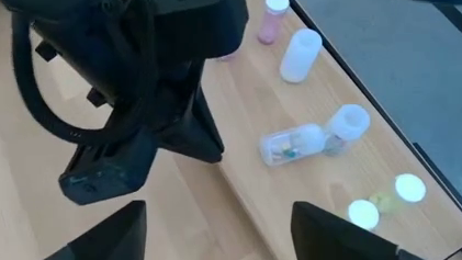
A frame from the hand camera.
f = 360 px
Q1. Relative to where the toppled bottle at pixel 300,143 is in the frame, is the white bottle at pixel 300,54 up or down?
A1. Up

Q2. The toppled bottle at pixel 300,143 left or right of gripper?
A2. Right

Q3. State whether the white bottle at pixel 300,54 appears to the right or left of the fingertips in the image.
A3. Right

